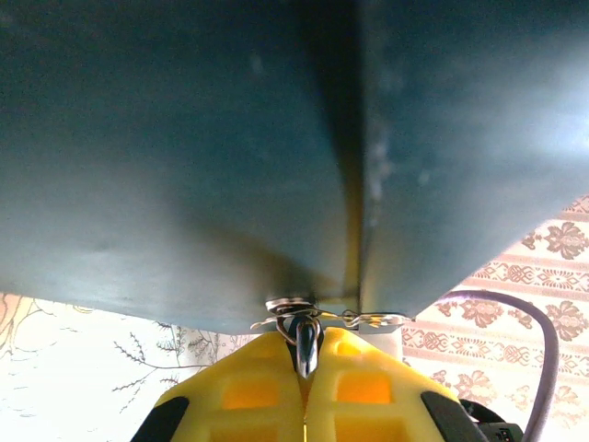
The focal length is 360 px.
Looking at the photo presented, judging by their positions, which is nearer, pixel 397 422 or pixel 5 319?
pixel 397 422

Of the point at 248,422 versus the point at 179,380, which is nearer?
the point at 248,422

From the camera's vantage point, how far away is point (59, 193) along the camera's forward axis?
1.87 inches

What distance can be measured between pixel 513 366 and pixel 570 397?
9.5 centimetres

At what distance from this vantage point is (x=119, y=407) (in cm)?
13.3

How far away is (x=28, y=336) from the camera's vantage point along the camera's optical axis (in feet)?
0.308

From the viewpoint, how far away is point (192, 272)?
71mm

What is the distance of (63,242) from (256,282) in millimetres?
36

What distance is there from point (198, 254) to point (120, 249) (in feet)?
0.043

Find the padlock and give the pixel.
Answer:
[308,338]

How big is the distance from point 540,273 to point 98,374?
725 millimetres

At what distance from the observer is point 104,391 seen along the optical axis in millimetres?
125

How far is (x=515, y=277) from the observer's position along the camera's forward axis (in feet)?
2.117

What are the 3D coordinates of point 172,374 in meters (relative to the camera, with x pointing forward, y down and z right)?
(0.170, 0.073, -0.060)

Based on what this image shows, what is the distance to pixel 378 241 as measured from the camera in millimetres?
62

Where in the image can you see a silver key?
(377, 320)

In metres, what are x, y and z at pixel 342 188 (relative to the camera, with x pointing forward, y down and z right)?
(0.048, -0.004, 0.006)

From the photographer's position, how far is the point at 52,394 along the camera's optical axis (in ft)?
0.340

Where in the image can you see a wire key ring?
(287, 307)

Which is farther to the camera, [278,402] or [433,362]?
[433,362]
